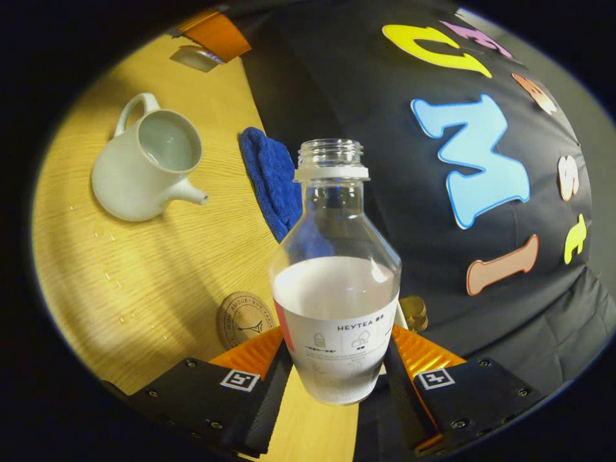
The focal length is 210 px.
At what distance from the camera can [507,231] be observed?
1.265 feet

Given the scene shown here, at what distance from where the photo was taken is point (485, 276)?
43.2 cm

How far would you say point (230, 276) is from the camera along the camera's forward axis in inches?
8.33

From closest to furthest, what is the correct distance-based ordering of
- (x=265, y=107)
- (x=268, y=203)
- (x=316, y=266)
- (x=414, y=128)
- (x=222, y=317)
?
1. (x=316, y=266)
2. (x=222, y=317)
3. (x=268, y=203)
4. (x=414, y=128)
5. (x=265, y=107)

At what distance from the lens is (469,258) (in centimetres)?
43.0

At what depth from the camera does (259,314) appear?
0.210 m

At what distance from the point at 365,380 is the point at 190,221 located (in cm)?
21.8

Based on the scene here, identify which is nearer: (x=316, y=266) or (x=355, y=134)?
(x=316, y=266)

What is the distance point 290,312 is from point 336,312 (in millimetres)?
21

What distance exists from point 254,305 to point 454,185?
0.502m

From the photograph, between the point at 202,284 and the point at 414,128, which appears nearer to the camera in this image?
the point at 202,284

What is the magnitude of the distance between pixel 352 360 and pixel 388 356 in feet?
0.104

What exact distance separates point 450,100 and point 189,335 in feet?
2.277

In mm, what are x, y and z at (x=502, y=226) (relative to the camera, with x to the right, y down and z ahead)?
(550, -19, 386)

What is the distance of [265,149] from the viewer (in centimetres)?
33.5

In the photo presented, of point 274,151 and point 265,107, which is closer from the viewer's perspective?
point 274,151

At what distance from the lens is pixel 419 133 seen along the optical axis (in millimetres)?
378

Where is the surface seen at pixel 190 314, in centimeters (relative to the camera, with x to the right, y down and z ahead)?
(-10.4, 7.9, 14.2)

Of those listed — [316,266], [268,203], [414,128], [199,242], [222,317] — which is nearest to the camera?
[316,266]

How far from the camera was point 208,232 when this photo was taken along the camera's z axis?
0.208m

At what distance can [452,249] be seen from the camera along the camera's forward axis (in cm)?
43.4

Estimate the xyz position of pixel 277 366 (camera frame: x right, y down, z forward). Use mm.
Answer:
(-19, 80, 85)

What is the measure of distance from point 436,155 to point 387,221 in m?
0.224
